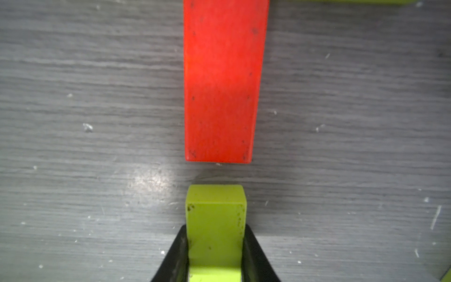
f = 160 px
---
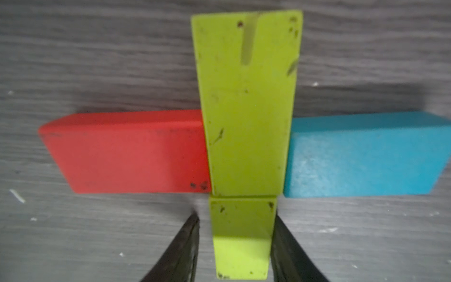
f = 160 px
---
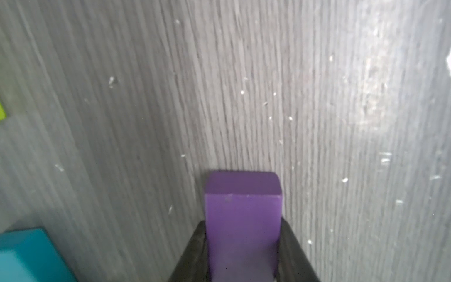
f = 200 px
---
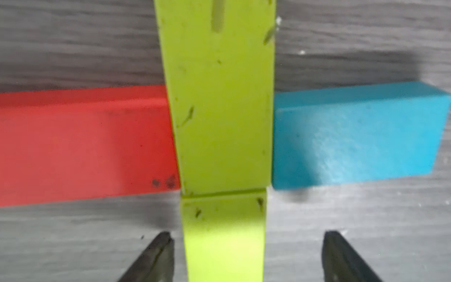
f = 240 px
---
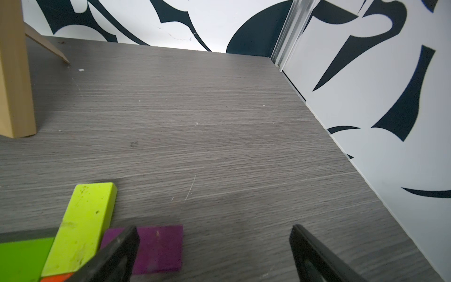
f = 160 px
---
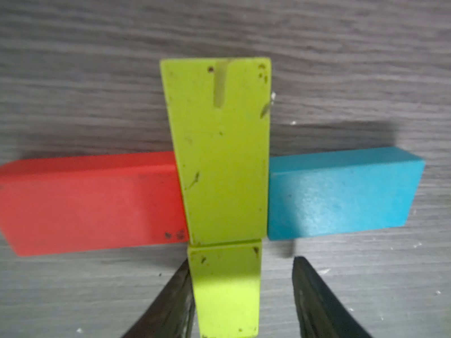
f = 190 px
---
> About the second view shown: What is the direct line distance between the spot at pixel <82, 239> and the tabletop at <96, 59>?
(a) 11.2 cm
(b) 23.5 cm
(a) 11.2 cm
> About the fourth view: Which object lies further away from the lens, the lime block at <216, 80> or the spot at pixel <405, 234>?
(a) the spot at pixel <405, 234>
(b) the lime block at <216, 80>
(a) the spot at pixel <405, 234>
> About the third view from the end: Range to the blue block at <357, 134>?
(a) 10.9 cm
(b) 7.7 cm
(b) 7.7 cm
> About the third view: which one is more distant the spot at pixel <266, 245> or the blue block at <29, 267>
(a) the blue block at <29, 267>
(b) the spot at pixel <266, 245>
(a) the blue block at <29, 267>
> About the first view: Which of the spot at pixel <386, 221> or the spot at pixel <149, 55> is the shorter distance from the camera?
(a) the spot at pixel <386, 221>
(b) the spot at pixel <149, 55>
(b) the spot at pixel <149, 55>
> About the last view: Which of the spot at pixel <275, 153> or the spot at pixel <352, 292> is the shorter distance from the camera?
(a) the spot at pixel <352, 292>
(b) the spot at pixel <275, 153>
(b) the spot at pixel <275, 153>
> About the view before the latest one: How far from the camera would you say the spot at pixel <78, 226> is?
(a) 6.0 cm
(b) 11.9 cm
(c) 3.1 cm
(b) 11.9 cm
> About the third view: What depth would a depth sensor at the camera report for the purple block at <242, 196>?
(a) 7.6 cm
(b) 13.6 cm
(a) 7.6 cm
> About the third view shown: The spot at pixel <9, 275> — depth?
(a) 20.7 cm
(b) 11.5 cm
(b) 11.5 cm
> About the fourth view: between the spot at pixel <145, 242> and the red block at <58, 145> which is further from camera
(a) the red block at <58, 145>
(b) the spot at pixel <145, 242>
(b) the spot at pixel <145, 242>
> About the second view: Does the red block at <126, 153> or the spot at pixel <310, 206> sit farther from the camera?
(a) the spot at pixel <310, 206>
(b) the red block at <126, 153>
(a) the spot at pixel <310, 206>
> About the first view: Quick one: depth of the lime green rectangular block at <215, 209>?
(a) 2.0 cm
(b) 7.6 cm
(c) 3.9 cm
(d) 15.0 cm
(b) 7.6 cm
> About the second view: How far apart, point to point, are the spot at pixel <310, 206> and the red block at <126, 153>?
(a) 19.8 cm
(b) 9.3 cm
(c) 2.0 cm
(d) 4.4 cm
(b) 9.3 cm
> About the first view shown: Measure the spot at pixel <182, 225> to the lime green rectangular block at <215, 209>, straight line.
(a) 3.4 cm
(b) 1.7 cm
(a) 3.4 cm
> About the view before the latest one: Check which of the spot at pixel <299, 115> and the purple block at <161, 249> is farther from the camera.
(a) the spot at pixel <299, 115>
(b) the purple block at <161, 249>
(a) the spot at pixel <299, 115>
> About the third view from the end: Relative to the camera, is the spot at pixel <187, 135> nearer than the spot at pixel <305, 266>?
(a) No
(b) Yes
(b) Yes
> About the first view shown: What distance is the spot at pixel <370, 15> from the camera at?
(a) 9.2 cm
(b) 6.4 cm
(b) 6.4 cm
